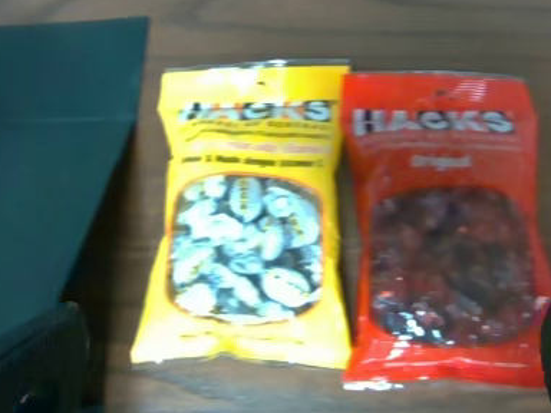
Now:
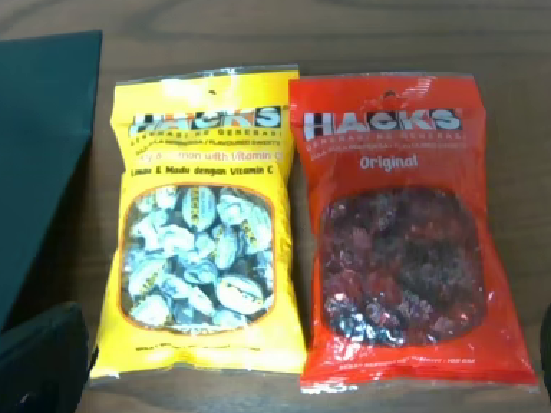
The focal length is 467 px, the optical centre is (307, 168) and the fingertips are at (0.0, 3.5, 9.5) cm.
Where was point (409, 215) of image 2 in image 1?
[460, 216]
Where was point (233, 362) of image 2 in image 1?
[276, 354]
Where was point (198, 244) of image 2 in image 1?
[246, 234]
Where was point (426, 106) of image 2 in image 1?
[478, 108]
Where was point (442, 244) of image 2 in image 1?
[493, 247]
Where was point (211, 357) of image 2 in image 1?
[254, 348]
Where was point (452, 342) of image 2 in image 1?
[500, 345]
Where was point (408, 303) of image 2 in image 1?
[456, 304]
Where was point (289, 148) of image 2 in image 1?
[338, 143]
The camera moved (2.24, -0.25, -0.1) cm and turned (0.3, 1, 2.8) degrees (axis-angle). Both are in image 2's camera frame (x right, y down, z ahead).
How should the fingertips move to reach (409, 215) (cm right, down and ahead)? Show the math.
Same point in image 1: (460, 216)
Lens distortion: small
Corrected for the turn = (460, 216) rotated by (-0.3, -1, -2.8) degrees = (453, 211)
Shift in x = 453 - 409 = 44 px
Pixels from centre = 453 - 307 = 146 px
Depth = (focal length * move right - pixels from centre * move ahead) / shift = (467 * 2.24 - 146 * (-0.1)) / 44 = (1046.08 - (-14.6)) / 44 = 1060.68 / 44 = 24.1 cm
Right of the camera = (x - centre x) * depth / focal length = (409 - 307) * 24.1 / 467 = 5.3 cm
Down from the camera = (y - centre y) * depth / focal length = (215 - 168) * 24.1 / 467 = 2.4 cm
From the fingertips = (right, down, depth) - fingertips = (5.3, 2.4, 24.1) - (0.0, 3.5, 9.5) = (5.3, -1.1, 14.6) cm
Between the fingers? no
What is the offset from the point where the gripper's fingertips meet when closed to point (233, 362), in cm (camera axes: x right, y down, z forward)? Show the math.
Same point in image 1: (276, 354)
Lens distortion: small
Corrected for the turn = (276, 354) rotated by (-0.3, -1, -2.8) degrees = (277, 359)
Shift in x = 277 - 233 = 44 px
Pixels from centre = 277 - 307 = -30 px
Depth = (focal length * move right - pixels from centre * move ahead) / shift = (467 * 2.24 - (-30) * (-0.1)) / 44 = (1046.08 - 3) / 44 = 1043.08 / 44 = 23.7 cm
Right of the camera = (x - centre x) * depth / focal length = (233 - 307) * 23.7 / 467 = -3.8 cm
Down from the camera = (y - centre y) * depth / focal length = (362 - 168) * 23.7 / 467 = 9.8 cm
From the fingertips = (right, down, depth) - fingertips = (-3.8, 9.8, 23.7) - (0.0, 3.5, 9.5) = (-3.8, 6.3, 14.2) cm
Between the fingers? no
